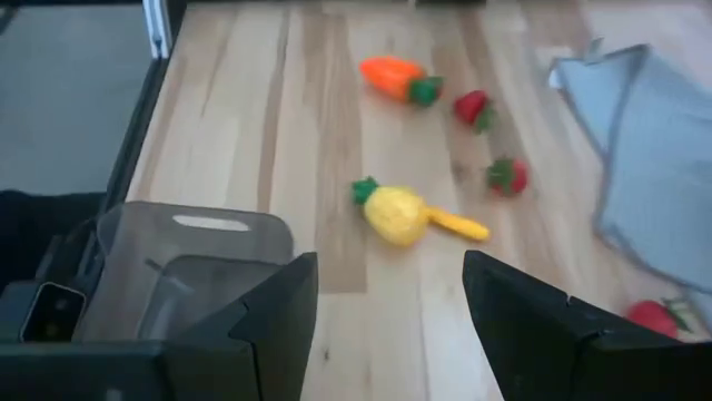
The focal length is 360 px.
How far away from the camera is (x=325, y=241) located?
0.326 meters

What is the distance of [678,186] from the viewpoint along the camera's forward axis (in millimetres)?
345

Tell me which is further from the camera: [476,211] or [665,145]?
[665,145]

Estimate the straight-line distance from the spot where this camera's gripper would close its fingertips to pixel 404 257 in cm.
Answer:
21.3

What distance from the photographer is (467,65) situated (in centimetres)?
43.2

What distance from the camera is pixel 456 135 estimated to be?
38.2 centimetres

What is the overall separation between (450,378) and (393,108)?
0.271 meters

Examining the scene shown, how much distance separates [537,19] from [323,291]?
44.6 cm

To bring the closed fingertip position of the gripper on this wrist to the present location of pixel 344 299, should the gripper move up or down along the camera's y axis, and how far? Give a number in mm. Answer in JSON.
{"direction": "down", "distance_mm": 62}

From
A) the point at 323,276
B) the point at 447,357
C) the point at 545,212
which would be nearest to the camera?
the point at 447,357

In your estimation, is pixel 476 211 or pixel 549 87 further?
pixel 549 87

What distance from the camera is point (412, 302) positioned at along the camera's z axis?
30.0cm

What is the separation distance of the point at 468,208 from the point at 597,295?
0.127m

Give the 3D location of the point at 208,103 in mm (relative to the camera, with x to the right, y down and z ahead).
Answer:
(-167, -112, 407)

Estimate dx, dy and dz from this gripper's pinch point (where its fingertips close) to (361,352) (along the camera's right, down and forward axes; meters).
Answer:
(-0.007, 0.099, 0.173)

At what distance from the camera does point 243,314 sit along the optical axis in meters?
0.067

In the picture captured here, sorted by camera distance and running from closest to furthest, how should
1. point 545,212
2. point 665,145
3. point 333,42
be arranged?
1. point 545,212
2. point 665,145
3. point 333,42

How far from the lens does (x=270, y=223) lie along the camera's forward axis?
9.88 inches

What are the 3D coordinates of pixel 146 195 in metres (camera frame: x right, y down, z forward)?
(-0.205, -0.007, 0.350)

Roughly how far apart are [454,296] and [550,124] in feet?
0.735

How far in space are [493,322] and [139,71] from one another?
1.623ft

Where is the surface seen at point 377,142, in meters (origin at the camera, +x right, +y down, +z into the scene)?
(0.022, -0.063, 0.379)

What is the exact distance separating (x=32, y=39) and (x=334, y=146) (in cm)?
44.2

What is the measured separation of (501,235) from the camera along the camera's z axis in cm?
32.8

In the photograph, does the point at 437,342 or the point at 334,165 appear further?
the point at 334,165

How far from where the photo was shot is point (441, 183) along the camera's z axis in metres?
0.354

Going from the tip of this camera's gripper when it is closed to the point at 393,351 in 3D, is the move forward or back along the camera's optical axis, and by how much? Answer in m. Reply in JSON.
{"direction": "forward", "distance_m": 0.173}
